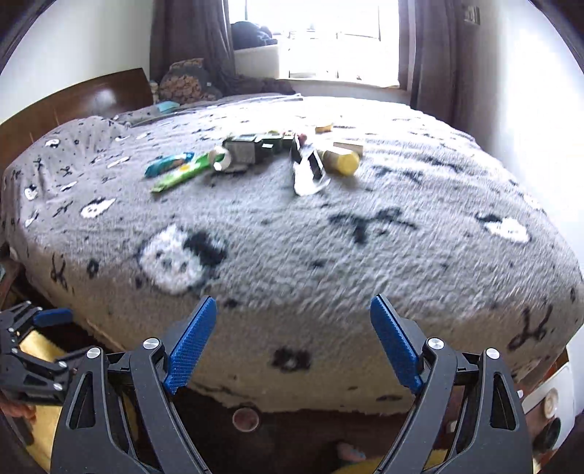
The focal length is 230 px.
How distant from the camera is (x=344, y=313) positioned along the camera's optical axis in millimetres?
146

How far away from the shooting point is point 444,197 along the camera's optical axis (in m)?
0.246

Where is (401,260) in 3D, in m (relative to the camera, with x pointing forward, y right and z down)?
(0.166, 0.089, 0.017)

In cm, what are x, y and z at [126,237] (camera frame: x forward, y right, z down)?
(21.0, -19.2, -0.2)

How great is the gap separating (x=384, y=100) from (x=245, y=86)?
108.8cm

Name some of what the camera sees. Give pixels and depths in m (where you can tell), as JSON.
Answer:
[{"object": "green wrapper", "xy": [183, 176], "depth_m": 0.300}, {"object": "blue wrapper", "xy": [168, 163], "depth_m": 0.346}, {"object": "wooden headboard", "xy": [73, 98]}, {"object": "grey patterned blanket", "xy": [329, 233], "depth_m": 0.195}, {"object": "bright window", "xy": [329, 37]}, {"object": "yellow bottle", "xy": [341, 160], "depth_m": 0.272}]

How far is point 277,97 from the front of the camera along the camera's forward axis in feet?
3.508

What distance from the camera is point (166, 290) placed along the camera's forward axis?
0.548 ft

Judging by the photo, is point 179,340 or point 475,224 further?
point 475,224

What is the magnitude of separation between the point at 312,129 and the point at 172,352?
1.713 feet

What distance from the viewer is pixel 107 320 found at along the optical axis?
0.185 meters

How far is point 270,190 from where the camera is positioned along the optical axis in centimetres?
26.3

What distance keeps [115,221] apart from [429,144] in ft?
2.016

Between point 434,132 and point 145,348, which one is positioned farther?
point 434,132

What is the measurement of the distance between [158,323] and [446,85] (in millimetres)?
1962

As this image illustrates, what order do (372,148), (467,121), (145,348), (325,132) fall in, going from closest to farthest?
(145,348) < (372,148) < (325,132) < (467,121)

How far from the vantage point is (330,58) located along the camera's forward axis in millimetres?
1454

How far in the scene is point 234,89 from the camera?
144.4cm
